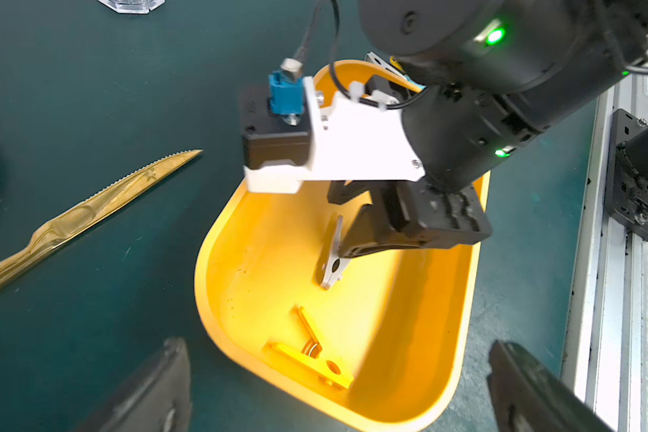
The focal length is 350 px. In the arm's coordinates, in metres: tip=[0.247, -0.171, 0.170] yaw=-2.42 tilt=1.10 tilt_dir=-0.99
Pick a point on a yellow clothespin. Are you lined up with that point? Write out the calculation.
Yellow clothespin: at (316, 356)
Spot straight below the gripper: (295, 390)
Error right in the picture ~ 0.023 m
Error up in the picture ~ 0.023 m
Picture right, in the arm's axes = (cos(yaw), sin(yaw)) = (cos(-2.42), sin(-2.42)) = (-0.751, -0.661)
Picture up, in the arm's axes = (-sin(yaw), cos(yaw)) = (0.661, -0.751)
Move = error right * picture right + error up * picture up = 0.023 * (-0.751, -0.661) + 0.023 * (0.661, -0.751) = (-0.002, -0.032) m
Goal = tip + move = (0.247, -0.171) + (-0.002, -0.032) = (0.245, -0.203) m
Length of the move = sqrt((-0.002)**2 + (-0.032)**2) = 0.032 m
Lined up (within 0.02 m)? 0.032 >= 0.02, so no
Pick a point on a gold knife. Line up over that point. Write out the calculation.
Gold knife: at (27, 259)
Spot straight below the gripper: (295, 390)
Error right in the picture ~ -0.164 m
Error up in the picture ~ 0.067 m
Picture right, in the arm's axes = (cos(yaw), sin(yaw)) = (cos(-2.42), sin(-2.42)) = (-0.751, -0.661)
Picture up, in the arm's axes = (-sin(yaw), cos(yaw)) = (0.661, -0.751)
Move = error right * picture right + error up * picture up = -0.164 * (-0.751, -0.661) + 0.067 * (0.661, -0.751) = (0.167, 0.058) m
Goal = tip + move = (0.247, -0.171) + (0.167, 0.058) = (0.414, -0.113) m
Length of the move = sqrt(0.167**2 + 0.058**2) = 0.177 m
Lined up to begin with (within 0.02 m)? 0.177 >= 0.02, so no
